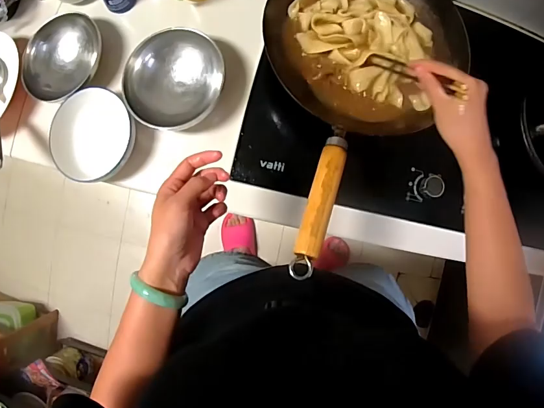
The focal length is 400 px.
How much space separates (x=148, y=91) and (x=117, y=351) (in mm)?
407

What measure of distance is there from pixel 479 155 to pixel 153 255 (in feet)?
1.208

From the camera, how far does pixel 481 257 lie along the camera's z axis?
0.406 m

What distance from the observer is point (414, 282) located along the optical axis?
1.470 m

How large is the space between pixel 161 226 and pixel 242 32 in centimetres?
51.6

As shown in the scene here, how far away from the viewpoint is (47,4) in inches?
25.86

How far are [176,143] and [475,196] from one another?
1.568 ft

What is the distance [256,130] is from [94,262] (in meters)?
1.076

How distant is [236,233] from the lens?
141.2 centimetres

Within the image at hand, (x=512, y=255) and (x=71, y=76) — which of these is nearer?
(x=512, y=255)

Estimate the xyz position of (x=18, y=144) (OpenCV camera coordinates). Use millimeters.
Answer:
(-512, -112, 672)

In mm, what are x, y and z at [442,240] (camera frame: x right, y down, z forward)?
(296, 65, 647)

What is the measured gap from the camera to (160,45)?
60.2cm

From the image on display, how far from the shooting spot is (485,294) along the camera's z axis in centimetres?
40.0

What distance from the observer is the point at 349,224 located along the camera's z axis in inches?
25.96

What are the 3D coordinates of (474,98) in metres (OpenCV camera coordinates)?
(0.224, -0.118, 0.390)

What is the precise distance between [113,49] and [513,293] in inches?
29.09

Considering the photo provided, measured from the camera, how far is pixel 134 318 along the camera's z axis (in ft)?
1.264

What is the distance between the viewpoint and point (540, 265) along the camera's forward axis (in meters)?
0.713
